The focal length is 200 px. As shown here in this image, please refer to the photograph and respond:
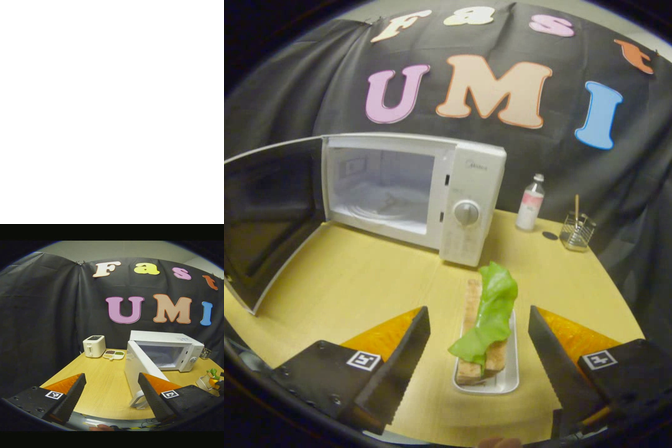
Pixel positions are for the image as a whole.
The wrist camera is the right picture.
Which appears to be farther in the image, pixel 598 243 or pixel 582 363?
pixel 598 243

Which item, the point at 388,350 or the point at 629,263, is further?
the point at 629,263

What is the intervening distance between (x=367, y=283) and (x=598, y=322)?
0.451 meters

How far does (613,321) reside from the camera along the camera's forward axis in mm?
256

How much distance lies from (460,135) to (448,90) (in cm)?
20.0

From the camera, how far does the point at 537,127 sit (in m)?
0.538

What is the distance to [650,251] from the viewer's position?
0.502 m

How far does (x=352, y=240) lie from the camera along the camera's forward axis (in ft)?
1.420

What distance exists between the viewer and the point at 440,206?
1.239 feet

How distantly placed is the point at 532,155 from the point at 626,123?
42.8 centimetres

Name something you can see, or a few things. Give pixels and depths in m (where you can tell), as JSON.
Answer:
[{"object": "white microwave oven", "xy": [470, 199], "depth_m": 0.326}, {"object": "narrow white rectangular tray", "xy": [510, 378]}, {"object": "pale wooden bench", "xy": [355, 286], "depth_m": 0.312}, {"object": "floppy green lettuce leaf", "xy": [488, 311]}]

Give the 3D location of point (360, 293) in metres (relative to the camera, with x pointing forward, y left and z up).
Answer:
(0.298, 0.154, -0.131)

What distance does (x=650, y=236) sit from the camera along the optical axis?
20.10 inches

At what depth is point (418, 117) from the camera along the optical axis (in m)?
0.618

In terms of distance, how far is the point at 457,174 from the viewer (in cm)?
31.1

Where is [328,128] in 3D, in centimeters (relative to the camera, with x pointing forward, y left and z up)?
(64.7, 53.3, 45.4)

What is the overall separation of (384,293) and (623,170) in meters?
0.857

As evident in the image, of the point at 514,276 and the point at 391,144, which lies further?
the point at 514,276
